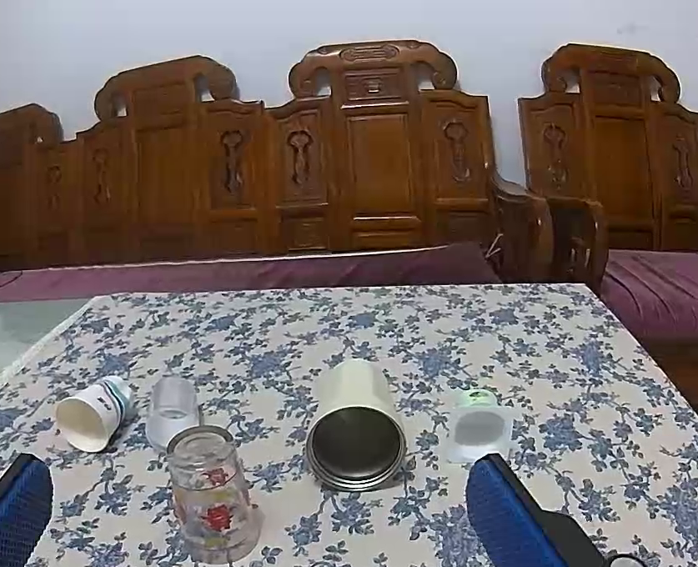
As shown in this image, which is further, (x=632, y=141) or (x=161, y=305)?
(x=632, y=141)

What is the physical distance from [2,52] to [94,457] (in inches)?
75.17

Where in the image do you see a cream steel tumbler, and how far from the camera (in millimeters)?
(356, 429), 472 millimeters

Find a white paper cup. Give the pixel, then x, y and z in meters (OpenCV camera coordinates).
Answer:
[93, 413], at (-0.272, 0.139, 0.492)

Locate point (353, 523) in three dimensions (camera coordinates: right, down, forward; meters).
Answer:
(0.009, 0.207, 0.414)

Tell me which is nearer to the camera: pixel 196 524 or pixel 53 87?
pixel 196 524

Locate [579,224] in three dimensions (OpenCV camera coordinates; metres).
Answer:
(0.526, -0.136, 1.076)

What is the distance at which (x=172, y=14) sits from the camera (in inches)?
59.64

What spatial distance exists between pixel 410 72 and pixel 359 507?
1.391 m

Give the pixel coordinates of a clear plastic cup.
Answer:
(173, 408)

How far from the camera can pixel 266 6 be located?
149.6 centimetres

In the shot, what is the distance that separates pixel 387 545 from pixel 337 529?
4.8 cm

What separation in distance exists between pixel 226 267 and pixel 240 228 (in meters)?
0.172

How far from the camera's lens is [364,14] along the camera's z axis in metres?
1.488

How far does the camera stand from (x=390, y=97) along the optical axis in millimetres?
1533

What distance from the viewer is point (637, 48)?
4.649 feet

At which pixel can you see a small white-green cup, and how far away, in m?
(481, 425), 0.475 m

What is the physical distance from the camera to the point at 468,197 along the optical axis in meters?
1.543

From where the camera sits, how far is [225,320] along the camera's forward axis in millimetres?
839

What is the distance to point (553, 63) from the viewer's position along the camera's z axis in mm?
1454

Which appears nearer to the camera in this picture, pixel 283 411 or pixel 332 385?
pixel 332 385
